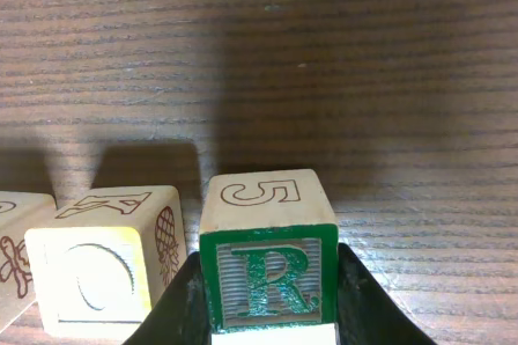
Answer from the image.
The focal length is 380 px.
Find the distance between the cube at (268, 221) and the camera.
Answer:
0.079 meters.
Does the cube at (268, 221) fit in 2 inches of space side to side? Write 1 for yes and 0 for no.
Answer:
1
